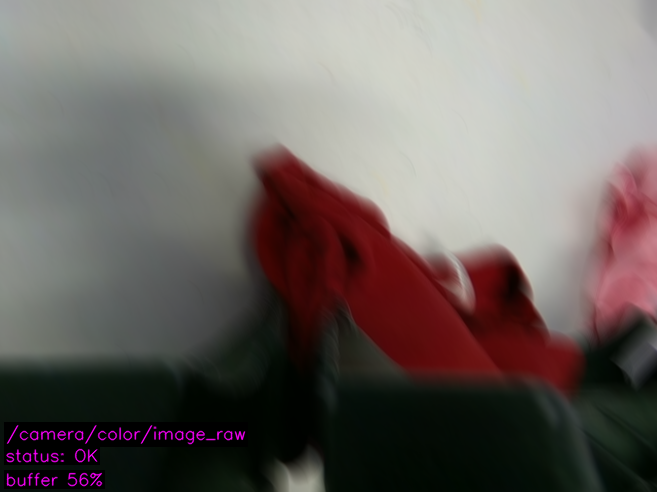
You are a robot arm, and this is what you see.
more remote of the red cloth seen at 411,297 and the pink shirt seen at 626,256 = pink shirt
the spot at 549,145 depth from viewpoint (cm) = 30.8
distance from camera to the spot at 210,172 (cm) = 13.5
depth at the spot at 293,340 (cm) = 9.4
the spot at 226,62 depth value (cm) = 13.0
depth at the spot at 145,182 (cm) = 12.2
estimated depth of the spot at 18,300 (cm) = 10.8
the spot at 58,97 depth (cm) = 10.4
